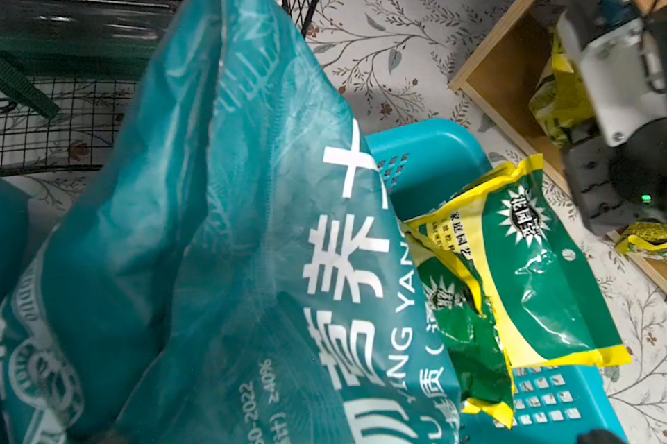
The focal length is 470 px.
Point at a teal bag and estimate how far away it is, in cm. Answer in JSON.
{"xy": [311, 440], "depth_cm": 12.9}
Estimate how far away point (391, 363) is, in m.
0.168
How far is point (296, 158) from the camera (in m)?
0.145
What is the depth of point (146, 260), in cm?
11.1
